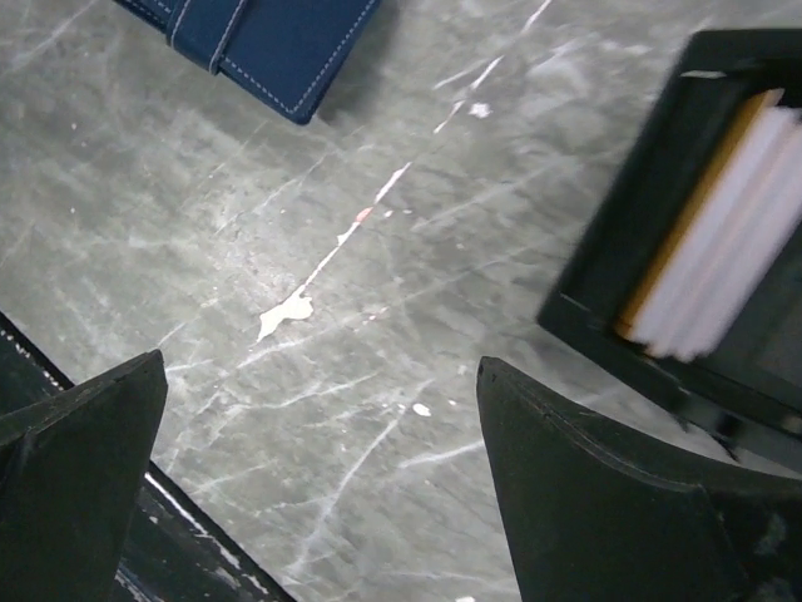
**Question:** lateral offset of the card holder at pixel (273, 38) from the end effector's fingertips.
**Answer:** 2.1 cm to the left

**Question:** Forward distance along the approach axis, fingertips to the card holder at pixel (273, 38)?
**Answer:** 13.5 cm

